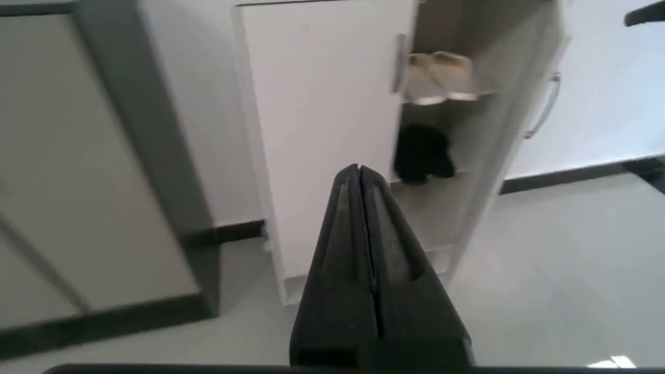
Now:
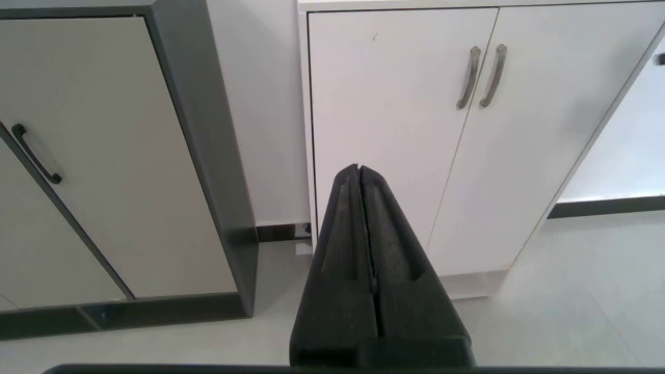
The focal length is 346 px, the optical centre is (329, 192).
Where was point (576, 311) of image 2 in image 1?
[524, 278]
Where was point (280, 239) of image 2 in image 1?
[242, 238]
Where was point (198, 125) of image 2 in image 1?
[141, 124]
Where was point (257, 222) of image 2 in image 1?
[216, 223]
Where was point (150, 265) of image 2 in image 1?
[104, 273]
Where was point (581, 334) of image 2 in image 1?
[530, 298]
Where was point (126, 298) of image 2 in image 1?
[81, 311]
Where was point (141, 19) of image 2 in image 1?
[67, 16]
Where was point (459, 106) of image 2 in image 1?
[393, 90]
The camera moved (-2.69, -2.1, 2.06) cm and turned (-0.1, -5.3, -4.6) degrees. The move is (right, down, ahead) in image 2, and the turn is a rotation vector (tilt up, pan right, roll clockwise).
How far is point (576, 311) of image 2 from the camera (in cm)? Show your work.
Same point in image 1: (524, 278)
Lens distortion: small
Corrected for the turn = (524, 278) rotated by (0.1, 5.3, 4.6) degrees = (560, 300)
Disparity in x = 560 − 576 = -16 px
Pixels from centre = 560 − 329 = 231 px
Depth = (focal length × move right − pixels from centre × move ahead) ÷ disparity = (346 × (-2.69) − 231 × 2.06) ÷ (-16) = (-930.74 − 475.86) ÷ (-16) = -1406.6 ÷ (-16) = 87.9 cm
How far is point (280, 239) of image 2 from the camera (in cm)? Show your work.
Same point in image 1: (242, 238)
Lens distortion: small
Corrected for the turn = (242, 238) rotated by (0.1, 5.3, 4.6) degrees = (272, 231)
Disparity in x = 272 − 280 = -8 px, too small to triangulate
Depth ≈ 104.8 cm
